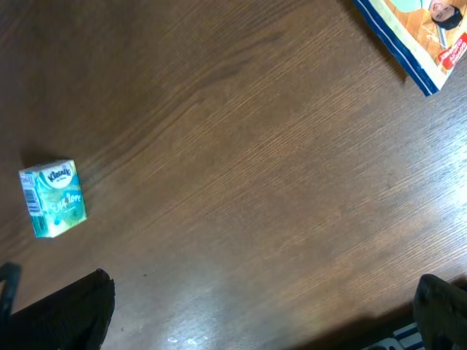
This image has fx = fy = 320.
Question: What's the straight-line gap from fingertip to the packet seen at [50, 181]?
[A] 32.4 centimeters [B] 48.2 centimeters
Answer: [A] 32.4 centimeters

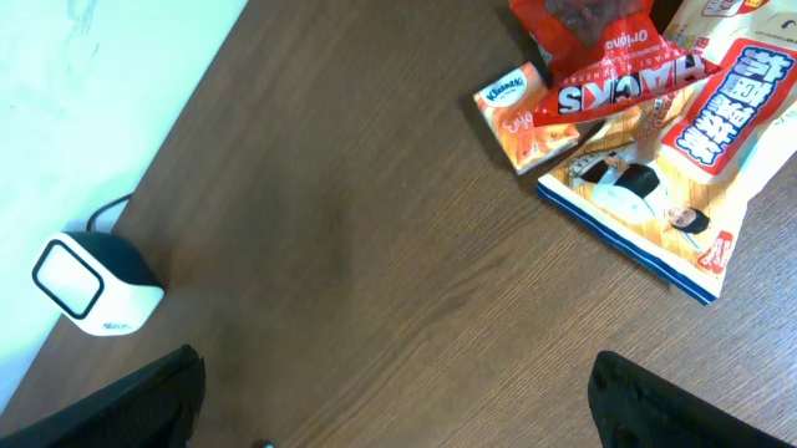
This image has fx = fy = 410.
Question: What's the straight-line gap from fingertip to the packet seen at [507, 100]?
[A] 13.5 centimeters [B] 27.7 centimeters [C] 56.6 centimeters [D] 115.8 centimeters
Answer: [B] 27.7 centimeters

